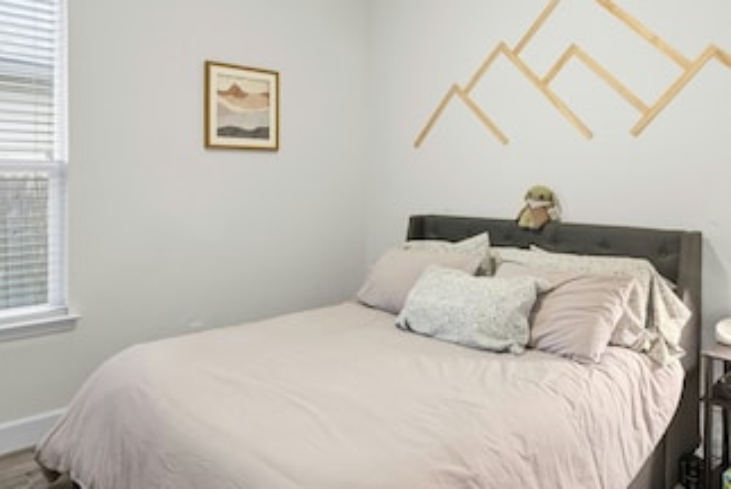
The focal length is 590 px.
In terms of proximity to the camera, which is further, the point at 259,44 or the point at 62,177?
the point at 259,44

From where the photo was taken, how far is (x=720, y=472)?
2631 millimetres

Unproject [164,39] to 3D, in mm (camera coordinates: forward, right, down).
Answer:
(3124, -1112, -1136)

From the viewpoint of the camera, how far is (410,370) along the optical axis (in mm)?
2181

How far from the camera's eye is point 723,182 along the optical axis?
262cm

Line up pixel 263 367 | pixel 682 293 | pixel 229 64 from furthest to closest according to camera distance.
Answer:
1. pixel 229 64
2. pixel 682 293
3. pixel 263 367

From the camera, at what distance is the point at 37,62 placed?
9.06 ft

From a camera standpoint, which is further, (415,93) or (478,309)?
(415,93)

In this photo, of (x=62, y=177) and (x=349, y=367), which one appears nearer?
(x=349, y=367)

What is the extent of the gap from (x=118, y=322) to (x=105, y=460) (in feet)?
4.21

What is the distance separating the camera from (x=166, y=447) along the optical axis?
1.73 meters

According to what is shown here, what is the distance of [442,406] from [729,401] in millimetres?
1353

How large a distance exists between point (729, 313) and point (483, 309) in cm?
112

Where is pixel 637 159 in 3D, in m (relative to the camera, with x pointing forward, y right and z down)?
(2.87, 1.32, -0.43)

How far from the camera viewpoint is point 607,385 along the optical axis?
7.09 feet

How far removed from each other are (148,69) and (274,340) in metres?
1.66

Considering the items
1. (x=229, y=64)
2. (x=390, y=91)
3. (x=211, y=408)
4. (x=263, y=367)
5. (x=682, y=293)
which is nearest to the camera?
(x=211, y=408)

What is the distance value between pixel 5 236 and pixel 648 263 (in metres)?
2.95

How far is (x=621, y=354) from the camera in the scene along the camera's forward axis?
2383 mm

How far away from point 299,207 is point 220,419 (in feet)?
7.50

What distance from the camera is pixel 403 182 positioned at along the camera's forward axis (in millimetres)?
4031

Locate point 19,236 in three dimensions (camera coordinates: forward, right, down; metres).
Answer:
(2.83, -1.67, -0.05)

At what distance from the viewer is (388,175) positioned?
4.14 metres
